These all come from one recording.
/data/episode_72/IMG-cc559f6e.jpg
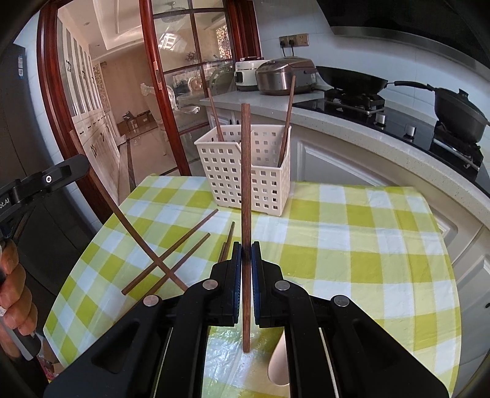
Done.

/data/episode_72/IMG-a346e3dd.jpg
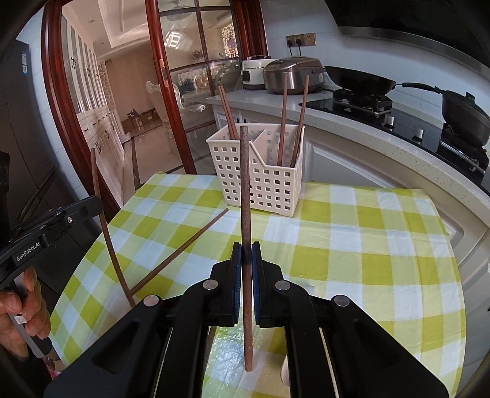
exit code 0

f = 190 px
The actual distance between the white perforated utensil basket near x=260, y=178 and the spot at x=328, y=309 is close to 25.5 cm.
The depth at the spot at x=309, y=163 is 68.0 cm.
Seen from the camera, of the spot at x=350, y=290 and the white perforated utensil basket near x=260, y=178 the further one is the white perforated utensil basket near x=260, y=178.
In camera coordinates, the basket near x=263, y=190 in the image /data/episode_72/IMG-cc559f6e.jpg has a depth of 32.0 cm.
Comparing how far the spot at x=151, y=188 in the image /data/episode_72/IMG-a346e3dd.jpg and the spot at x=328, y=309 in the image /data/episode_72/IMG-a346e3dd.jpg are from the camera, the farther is the spot at x=151, y=188 in the image /data/episode_72/IMG-a346e3dd.jpg.
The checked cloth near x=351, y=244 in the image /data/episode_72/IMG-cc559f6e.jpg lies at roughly 27.5 cm from the camera.
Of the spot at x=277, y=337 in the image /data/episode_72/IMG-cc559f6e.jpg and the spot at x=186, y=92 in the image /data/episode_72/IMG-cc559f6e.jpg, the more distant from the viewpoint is the spot at x=186, y=92 in the image /data/episode_72/IMG-cc559f6e.jpg.
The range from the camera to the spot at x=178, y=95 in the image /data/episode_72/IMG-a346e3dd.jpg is 114.9 cm.
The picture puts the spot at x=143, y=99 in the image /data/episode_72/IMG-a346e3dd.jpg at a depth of 438.4 cm.
